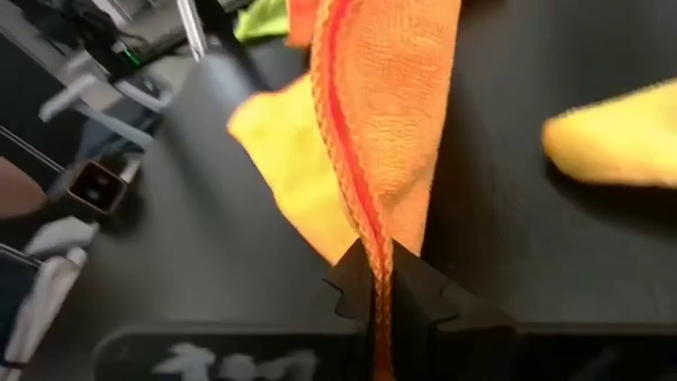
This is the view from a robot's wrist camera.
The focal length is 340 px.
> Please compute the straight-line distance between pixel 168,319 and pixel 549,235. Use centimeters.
21.1 cm
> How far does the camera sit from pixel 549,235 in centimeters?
14.3 cm
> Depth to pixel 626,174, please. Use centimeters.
12.9 cm
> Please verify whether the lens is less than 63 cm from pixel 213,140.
Yes
